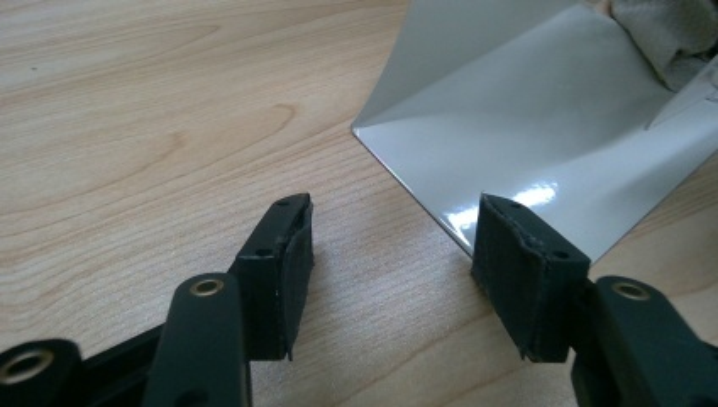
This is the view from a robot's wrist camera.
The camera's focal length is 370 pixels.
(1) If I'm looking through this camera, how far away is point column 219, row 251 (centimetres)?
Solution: 11.1 cm
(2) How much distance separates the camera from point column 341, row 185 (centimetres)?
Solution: 12.3 cm
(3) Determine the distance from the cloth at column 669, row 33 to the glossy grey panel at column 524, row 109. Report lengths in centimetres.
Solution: 7.6 cm
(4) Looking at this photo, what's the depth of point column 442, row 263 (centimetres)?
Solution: 10.9 cm
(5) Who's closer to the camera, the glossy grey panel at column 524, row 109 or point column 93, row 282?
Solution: point column 93, row 282
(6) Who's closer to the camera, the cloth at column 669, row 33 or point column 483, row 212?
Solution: point column 483, row 212
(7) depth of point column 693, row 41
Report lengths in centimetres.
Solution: 14.9 cm
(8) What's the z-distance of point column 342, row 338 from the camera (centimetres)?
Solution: 9.8 cm
